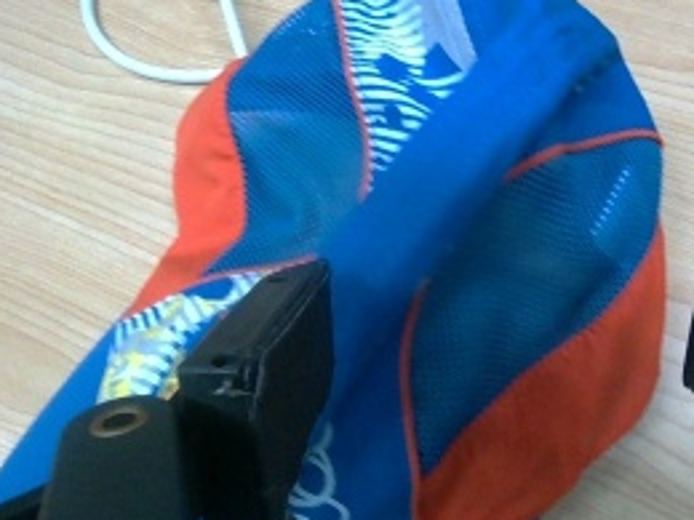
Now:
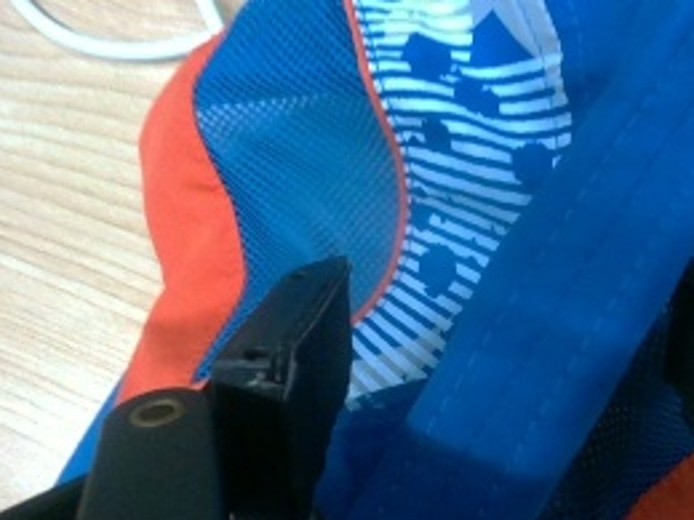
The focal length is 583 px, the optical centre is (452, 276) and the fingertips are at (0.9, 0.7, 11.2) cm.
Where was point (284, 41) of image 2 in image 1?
[294, 60]
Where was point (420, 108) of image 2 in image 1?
[383, 97]
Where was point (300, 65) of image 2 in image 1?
[305, 69]
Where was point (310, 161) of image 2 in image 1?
[305, 139]
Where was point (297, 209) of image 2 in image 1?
[291, 173]
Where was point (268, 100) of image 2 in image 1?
[280, 93]
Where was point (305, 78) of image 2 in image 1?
[308, 78]
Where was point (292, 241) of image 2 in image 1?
[285, 198]
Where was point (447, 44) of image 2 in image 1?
[406, 63]
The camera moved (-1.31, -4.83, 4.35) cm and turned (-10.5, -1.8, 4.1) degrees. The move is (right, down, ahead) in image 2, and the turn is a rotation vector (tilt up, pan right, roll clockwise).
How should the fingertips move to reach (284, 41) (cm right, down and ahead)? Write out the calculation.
In image 1: (294, 60)
Lens distortion: small
Without the rotation = (294, 60) rotated by (10.5, 1.8, -4.1) degrees = (280, -56)
Parallax in y = -56 - 41 = -97 px
Pixels from centre = -56 - 276 = -332 px
Depth = (focal length * move down - pixels from centre * move ahead) / parallax = (583 * (-4.83) - (-332) * 4.35) / (-97) = (-2815.89 - (-1444.2)) / (-97) = -1371.69 / (-97) = 14.1 cm
Right of the camera = (x - centre x) * depth / focal length = (284 - 452) * 14.1 / 583 = -4.1 cm
Down from the camera = (y - centre y) * depth / focal length = (41 - 276) * 14.1 / 583 = -5.7 cm
From the fingertips = (right, down, depth) - fingertips = (-4.1, -5.7, 14.1) - (0.9, 0.7, 11.2) = (-5.0, -6.4, 2.9) cm
If I closed now, would that point be between the fingertips? no
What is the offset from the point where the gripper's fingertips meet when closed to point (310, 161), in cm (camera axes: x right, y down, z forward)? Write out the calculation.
In image 1: (305, 139)
Lens distortion: small
Without the rotation = (305, 139) rotated by (10.5, 1.8, -4.1) degrees = (302, 33)
Parallax in y = 33 - 161 = -128 px
Pixels from centre = 33 - 276 = -243 px
Depth = (focal length * move down - pixels from centre * move ahead) / parallax = (583 * (-4.83) - (-243) * 4.35) / (-128) = (-2815.89 - (-1057.05)) / (-128) = -1758.84 / (-128) = 13.7 cm
Right of the camera = (x - centre x) * depth / focal length = (310 - 452) * 13.7 / 583 = -3.3 cm
Down from the camera = (y - centre y) * depth / focal length = (161 - 276) * 13.7 / 583 = -2.7 cm
From the fingertips = (right, down, depth) - fingertips = (-3.3, -2.7, 13.7) - (0.9, 0.7, 11.2) = (-4.2, -3.4, 2.5) cm
If I closed now, would that point be between the fingertips? no
